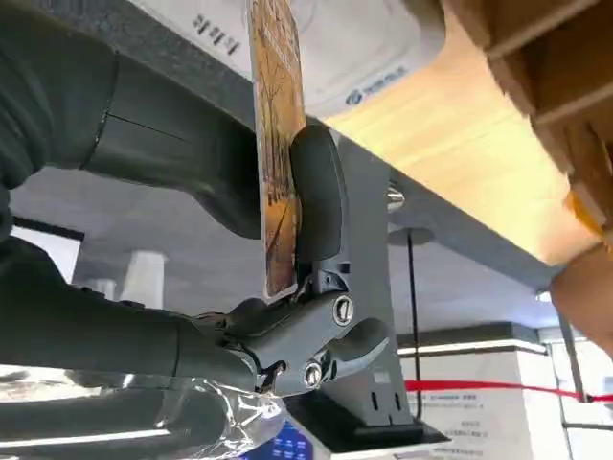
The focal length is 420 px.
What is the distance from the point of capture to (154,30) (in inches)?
44.28

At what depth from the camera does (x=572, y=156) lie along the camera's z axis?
14.1cm

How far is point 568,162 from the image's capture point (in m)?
0.137

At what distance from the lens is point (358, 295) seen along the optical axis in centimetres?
129.0

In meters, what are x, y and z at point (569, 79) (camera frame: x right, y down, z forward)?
(0.081, -0.047, 0.129)

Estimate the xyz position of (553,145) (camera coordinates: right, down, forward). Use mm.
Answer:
(79, -27, 134)

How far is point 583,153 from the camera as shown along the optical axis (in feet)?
0.501

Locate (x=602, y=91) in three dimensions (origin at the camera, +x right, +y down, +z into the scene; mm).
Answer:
(85, -40, 119)

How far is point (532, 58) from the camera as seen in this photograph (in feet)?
0.465

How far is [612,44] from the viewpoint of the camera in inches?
4.92

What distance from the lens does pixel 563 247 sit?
524 mm

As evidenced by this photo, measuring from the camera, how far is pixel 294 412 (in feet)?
3.611
